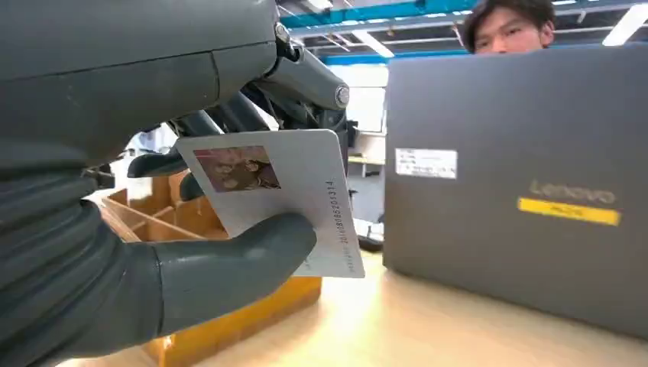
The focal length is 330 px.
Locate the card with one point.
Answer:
[286, 196]

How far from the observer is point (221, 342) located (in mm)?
262

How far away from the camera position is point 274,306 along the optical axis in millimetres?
303
